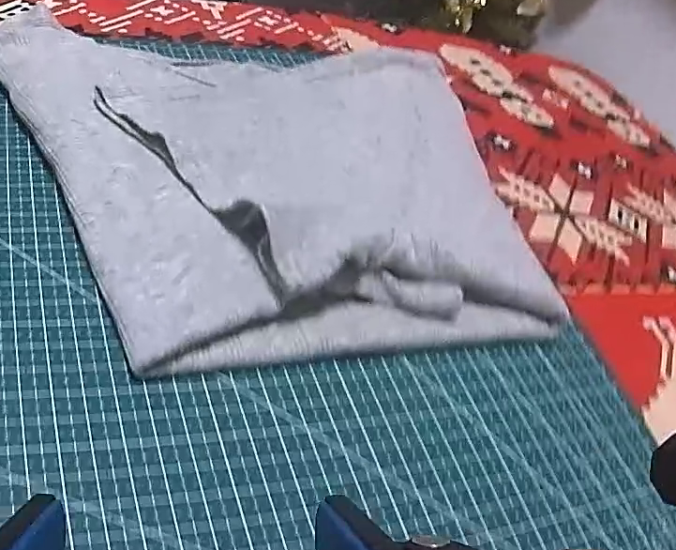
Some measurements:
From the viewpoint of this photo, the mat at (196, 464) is 20.0 centimetres away.
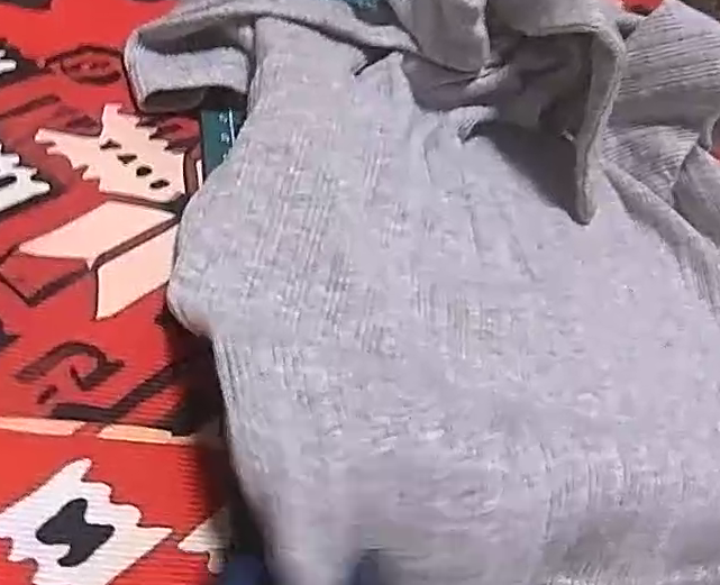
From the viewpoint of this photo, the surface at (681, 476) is 21.3 centimetres away.
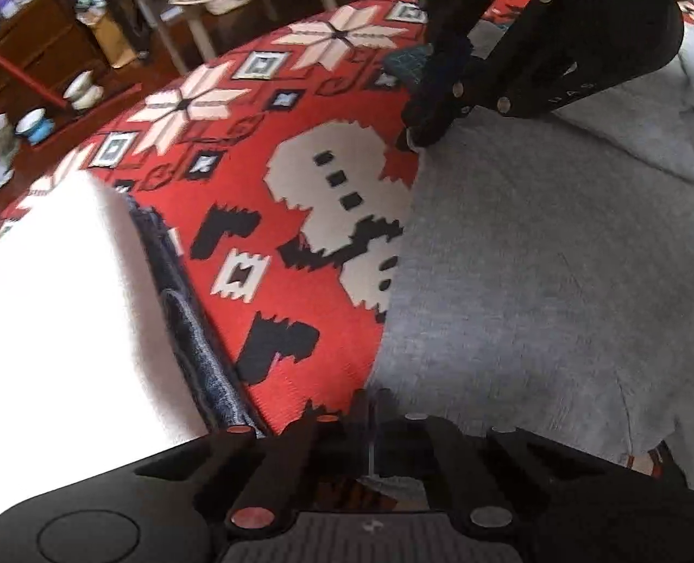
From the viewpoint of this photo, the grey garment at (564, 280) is 16.9 centimetres away.
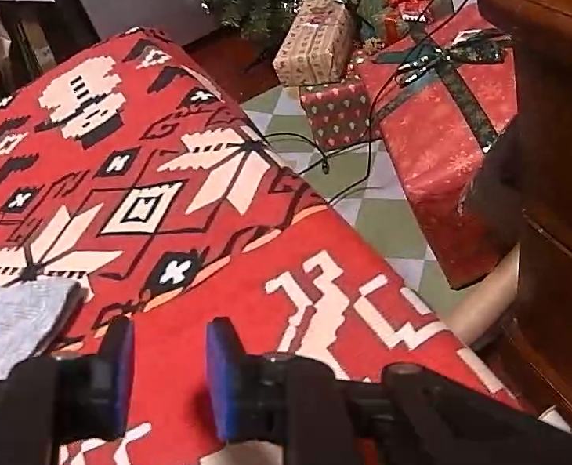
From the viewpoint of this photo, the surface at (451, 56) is 75.4 centimetres away.
